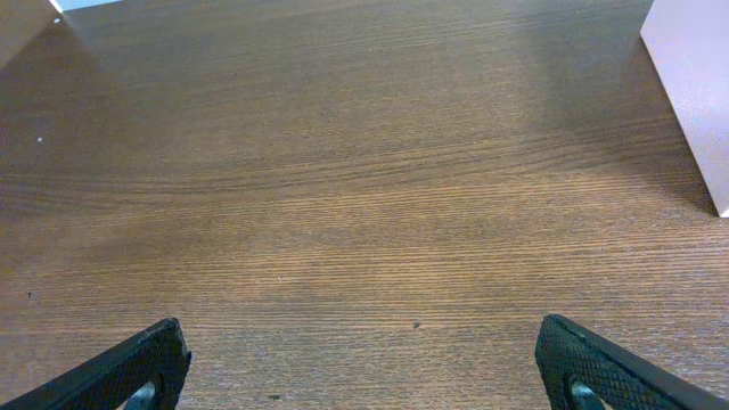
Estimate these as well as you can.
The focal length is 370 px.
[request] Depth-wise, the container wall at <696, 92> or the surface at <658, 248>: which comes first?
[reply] The surface at <658, 248> is nearer the lens.
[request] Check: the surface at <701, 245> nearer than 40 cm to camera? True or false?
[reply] true
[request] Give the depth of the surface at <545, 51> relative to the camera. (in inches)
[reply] It's roughly 12.6 in from the lens.
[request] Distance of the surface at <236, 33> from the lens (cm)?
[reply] 43.8 cm from the camera.
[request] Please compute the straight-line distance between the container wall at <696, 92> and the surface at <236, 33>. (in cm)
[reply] My estimate is 44.1 cm.
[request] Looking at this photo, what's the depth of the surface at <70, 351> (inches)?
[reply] The depth is 9.1 in.
